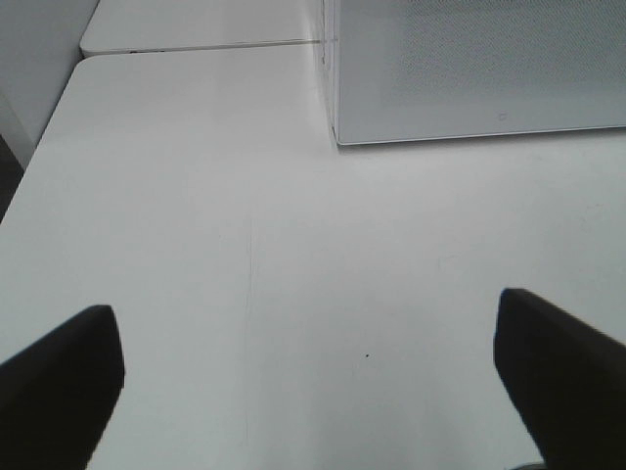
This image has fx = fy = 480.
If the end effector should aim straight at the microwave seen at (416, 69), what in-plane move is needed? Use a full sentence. To line the gripper up with the microwave seen at (416, 69), it should move 0.105 m to the right and 0.037 m up.
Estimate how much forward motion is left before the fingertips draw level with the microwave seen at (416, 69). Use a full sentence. In the pointing direction, the distance still to close between the jaws and the microwave seen at (416, 69) is 0.375 m.
